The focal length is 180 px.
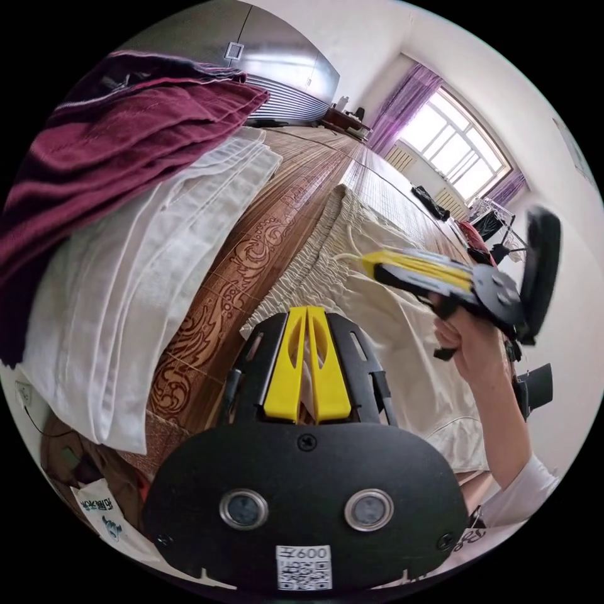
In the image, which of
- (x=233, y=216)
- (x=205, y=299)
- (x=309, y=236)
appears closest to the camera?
(x=233, y=216)

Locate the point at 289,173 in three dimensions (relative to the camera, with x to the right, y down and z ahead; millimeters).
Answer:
(-53, -448, 490)

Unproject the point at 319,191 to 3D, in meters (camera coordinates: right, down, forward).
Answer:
(0.043, -0.371, 0.495)

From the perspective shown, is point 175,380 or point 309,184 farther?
point 309,184

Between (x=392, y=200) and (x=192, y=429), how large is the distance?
3.760 ft

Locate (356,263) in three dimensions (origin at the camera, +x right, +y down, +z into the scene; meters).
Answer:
(0.110, -0.097, 0.371)

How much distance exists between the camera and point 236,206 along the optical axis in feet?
0.535

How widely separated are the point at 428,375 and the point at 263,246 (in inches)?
16.81

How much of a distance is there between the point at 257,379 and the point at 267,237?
0.314 m

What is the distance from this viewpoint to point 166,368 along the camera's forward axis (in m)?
0.180

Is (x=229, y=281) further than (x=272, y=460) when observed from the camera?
Yes

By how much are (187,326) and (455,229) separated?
2462 millimetres

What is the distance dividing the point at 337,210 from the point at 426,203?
1.428m

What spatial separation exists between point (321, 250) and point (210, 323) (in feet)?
0.850

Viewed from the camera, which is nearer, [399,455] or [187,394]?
[399,455]

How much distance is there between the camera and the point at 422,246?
68.2 centimetres

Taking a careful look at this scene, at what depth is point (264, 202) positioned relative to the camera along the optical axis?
377mm

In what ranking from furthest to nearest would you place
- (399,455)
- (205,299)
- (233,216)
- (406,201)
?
(406,201) → (205,299) → (233,216) → (399,455)

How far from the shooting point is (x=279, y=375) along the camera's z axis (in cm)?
7.6

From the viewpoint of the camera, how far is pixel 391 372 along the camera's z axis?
29.0 centimetres

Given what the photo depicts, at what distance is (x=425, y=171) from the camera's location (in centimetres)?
301.1

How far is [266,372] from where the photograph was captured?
0.076 metres

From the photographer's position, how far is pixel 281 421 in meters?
0.062
